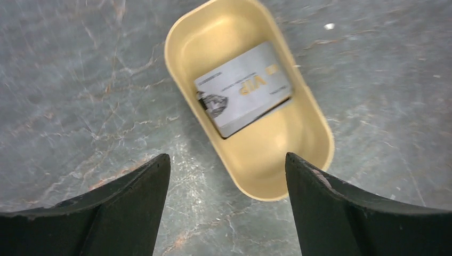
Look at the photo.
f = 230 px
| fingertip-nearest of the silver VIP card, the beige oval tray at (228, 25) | The silver VIP card |
